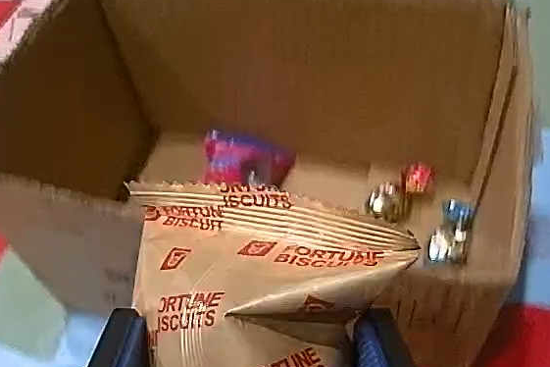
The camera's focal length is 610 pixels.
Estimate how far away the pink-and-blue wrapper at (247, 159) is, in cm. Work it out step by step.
Real size: about 5.6 cm
Edges: (205, 156), (292, 164)
Apparent size = sqrt((292 - 205)^2 + (164 - 156)^2) = 87 px
Depth = focal length * real size / apparent size = 610 * 5.6 / 87 = 39.3 cm
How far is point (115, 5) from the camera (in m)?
0.33
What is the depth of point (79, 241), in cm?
24.6
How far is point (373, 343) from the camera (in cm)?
10.4
